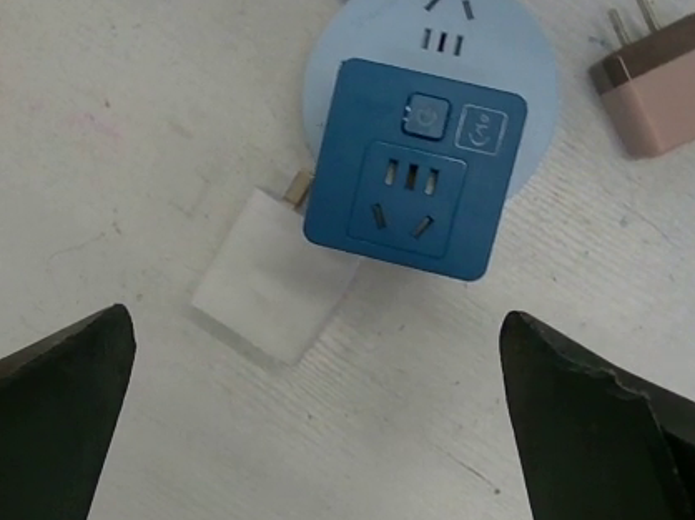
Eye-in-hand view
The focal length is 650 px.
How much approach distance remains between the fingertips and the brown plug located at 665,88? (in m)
Close to 0.125 m.
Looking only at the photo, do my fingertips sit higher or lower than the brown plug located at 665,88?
The fingertips are lower in the photo.
